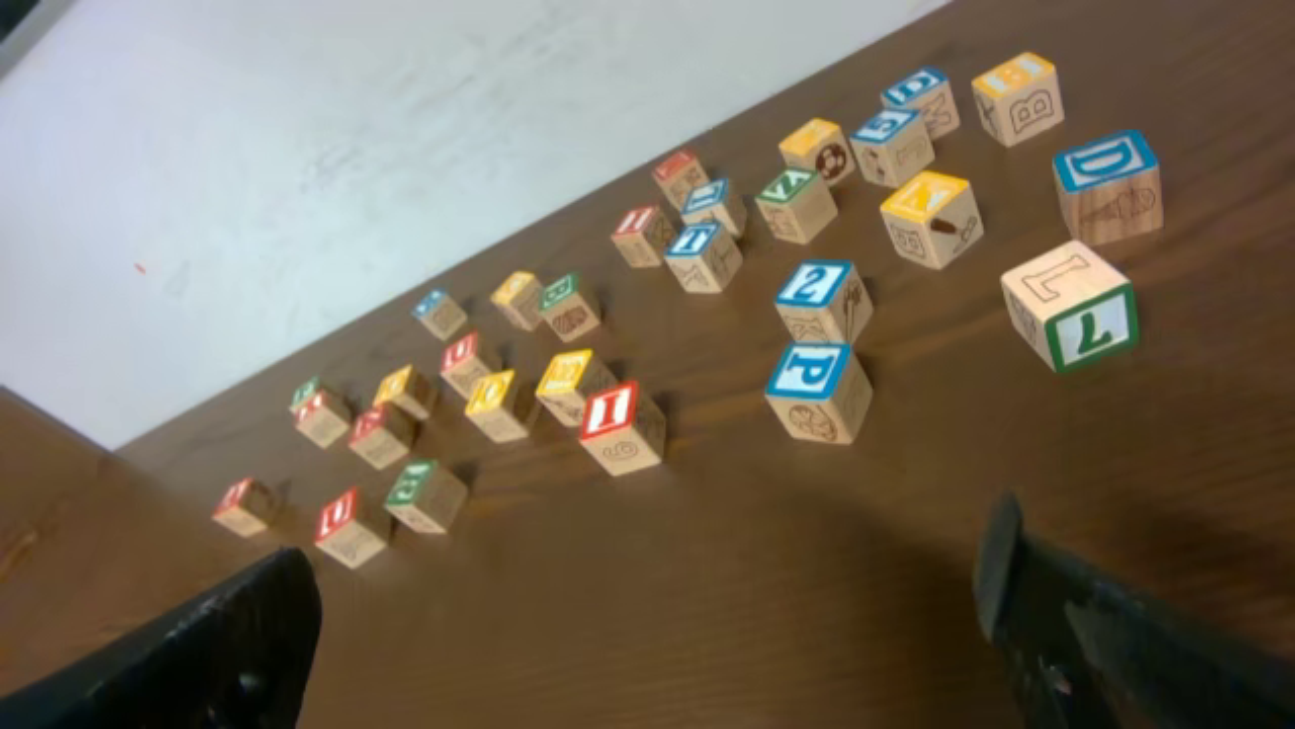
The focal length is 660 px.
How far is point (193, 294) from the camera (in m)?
0.727
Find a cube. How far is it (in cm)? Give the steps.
Location: (927, 211)
Opposite edges: (905, 184), (960, 251)
Span in pixels = √((960 − 905)² + (251 − 184)²) = 87 px
Physical span ≈ 4.1 cm
Distance from the camera = focal length × physical span ÷ span in pixels = 660 × 4.1 ÷ 87 = 31.1 cm
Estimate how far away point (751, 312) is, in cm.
36.5
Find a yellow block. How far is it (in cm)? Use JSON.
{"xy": [1026, 67], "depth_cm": 33.1}
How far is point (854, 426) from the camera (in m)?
0.270
